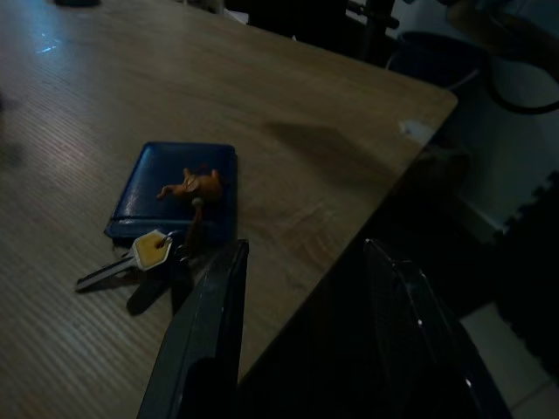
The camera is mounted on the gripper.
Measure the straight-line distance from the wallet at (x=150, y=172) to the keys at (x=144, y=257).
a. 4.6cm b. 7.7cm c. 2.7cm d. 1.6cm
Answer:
b
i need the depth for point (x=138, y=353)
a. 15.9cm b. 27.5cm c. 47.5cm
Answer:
a
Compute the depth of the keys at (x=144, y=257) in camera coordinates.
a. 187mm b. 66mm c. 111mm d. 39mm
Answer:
a
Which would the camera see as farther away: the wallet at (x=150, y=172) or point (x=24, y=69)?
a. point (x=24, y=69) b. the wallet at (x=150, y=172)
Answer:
a
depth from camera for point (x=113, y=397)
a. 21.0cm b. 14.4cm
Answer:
b
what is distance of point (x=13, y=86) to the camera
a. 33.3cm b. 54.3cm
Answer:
a
